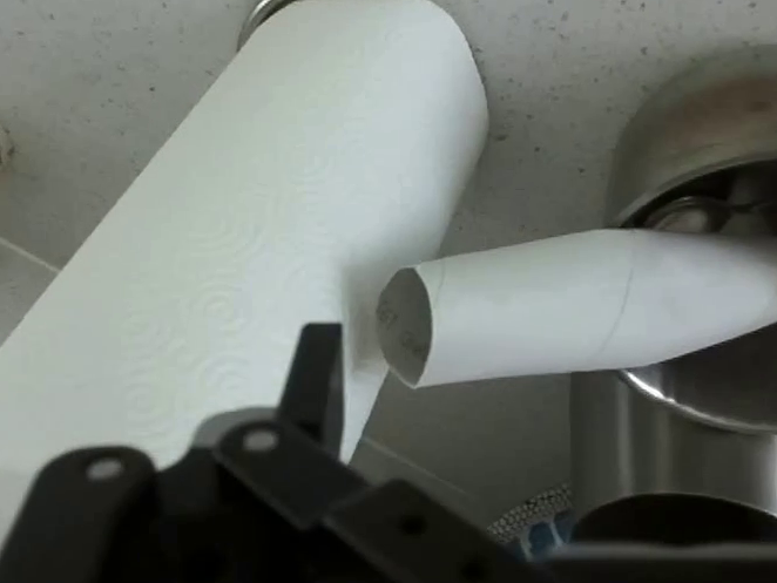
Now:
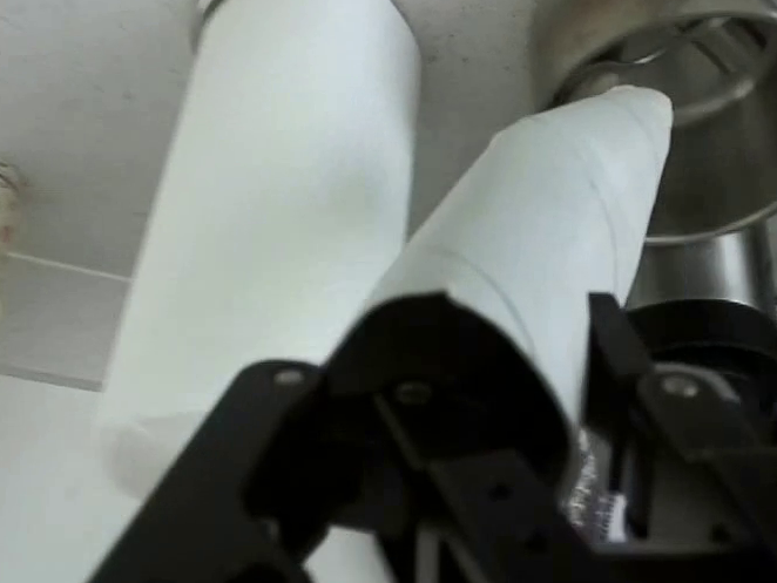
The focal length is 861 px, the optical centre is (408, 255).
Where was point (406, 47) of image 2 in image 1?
[473, 115]
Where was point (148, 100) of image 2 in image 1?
[172, 97]
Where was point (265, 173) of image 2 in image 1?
[264, 200]
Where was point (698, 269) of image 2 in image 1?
[745, 467]
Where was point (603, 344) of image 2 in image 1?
on the gripper
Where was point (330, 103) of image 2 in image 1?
[369, 144]
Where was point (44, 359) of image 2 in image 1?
out of view
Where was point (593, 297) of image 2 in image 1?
moved
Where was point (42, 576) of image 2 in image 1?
out of view
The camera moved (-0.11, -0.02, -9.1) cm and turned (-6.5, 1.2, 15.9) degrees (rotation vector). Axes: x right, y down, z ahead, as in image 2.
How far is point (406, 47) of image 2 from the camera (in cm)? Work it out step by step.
In image 1: (473, 115)
Lens distortion: small
Without the rotation = (473, 115) rotated by (6.5, -1.2, -15.9) degrees = (401, 3)
Disparity in y = 3 - 47 = -44 px
Pixels from centre = 3 - 255 = -252 px
Depth = (focal length × move down - pixels from centre × move ahead) / disparity = (861 × (-0.02) - (-252) × (-9.1)) / (-44) = (-17.22 - 2293.2) / (-44) = -2310.42 / (-44) = 52.5 cm
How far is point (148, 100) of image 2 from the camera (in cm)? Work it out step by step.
In image 1: (172, 97)
Lens distortion: small
Without the rotation = (172, 97) rotated by (6.5, -1.2, -15.9) degrees = (98, 70)
Disparity in x = 98 - 148 = -50 px
Pixels from centre = 98 - 408 = -310 px
Depth = (focal length × move right - pixels from centre × move ahead) / disparity = (861 × (-0.11) - (-310) × (-9.1)) / (-50) = (-94.71 - 2821) / (-50) = -2915.71 / (-50) = 58.3 cm
